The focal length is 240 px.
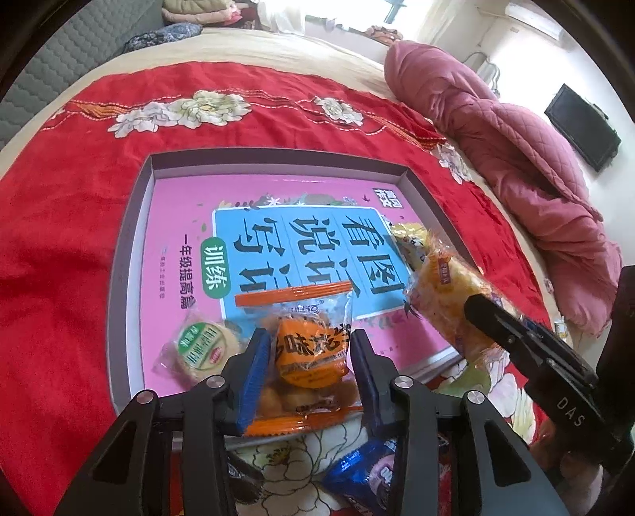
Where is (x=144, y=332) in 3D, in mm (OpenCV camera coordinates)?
(-105, 37, 124)

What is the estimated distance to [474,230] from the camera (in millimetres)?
314

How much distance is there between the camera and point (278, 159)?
226mm

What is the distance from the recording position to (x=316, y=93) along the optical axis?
1.271 feet

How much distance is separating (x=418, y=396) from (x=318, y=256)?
0.14 m

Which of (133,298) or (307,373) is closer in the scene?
(307,373)

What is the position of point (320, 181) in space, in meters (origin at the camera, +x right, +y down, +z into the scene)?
(0.009, -0.097, 0.252)

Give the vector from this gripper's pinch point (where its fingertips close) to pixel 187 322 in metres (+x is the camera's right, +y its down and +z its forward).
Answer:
(-0.078, -0.003, 0.008)

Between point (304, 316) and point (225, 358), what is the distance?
0.05 meters

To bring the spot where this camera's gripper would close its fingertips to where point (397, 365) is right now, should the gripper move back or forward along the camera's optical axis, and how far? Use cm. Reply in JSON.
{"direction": "forward", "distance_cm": 3.5}

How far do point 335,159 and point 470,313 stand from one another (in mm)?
204

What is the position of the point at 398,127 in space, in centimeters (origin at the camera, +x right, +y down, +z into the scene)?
(17.5, -29.3, 41.2)

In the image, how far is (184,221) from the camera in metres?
0.18

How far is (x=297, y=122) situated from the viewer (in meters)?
0.30

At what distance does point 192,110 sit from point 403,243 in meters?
0.32

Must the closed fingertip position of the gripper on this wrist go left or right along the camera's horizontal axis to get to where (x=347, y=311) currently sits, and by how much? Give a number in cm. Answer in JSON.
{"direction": "right", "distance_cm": 1.9}

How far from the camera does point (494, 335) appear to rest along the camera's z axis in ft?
0.37

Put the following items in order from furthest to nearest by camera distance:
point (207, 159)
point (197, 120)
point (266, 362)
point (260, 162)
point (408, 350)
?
point (197, 120) > point (260, 162) > point (207, 159) > point (408, 350) > point (266, 362)

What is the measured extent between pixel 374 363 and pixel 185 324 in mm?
115

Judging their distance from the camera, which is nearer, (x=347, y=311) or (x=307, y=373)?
(x=307, y=373)

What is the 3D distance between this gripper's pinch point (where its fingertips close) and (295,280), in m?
0.06

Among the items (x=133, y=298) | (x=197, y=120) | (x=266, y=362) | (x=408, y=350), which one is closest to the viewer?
(x=266, y=362)

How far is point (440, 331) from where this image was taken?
0.529ft

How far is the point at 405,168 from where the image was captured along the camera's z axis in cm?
28.2

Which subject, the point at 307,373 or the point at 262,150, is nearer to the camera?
the point at 307,373

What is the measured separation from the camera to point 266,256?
18.3cm

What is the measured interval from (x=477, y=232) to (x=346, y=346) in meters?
0.33
